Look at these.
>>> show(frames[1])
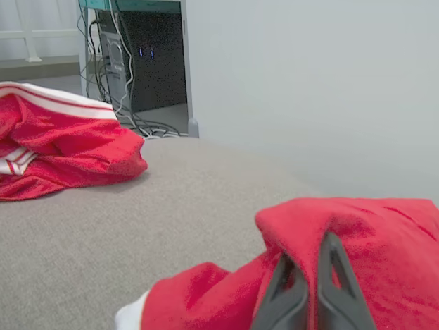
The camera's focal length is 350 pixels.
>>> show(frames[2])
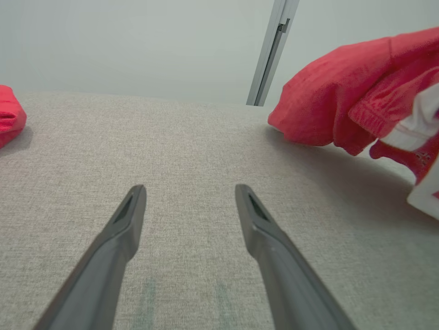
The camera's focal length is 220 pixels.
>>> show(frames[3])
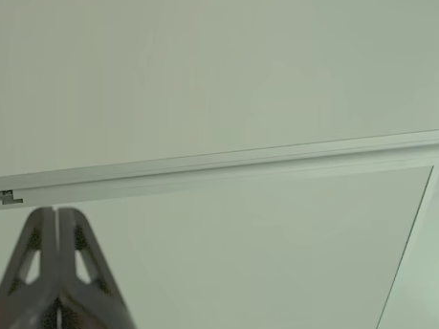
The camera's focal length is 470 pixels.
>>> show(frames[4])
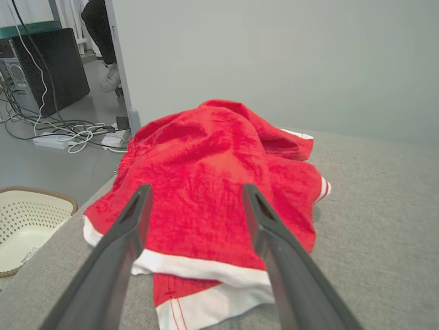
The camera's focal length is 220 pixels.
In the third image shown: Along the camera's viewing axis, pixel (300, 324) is 1.122m out.
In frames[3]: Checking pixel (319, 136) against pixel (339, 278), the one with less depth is pixel (319, 136).
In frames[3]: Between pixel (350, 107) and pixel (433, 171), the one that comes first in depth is pixel (350, 107).
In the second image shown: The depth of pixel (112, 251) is 0.069m.
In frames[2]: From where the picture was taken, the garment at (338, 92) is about 0.232m away.
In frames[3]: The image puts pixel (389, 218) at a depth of 1.037m.
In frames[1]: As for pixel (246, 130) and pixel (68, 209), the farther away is pixel (246, 130).
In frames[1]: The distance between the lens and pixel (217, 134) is 1.067m.
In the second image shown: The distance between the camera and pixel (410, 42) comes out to 0.191m.
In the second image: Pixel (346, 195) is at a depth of 0.259m.
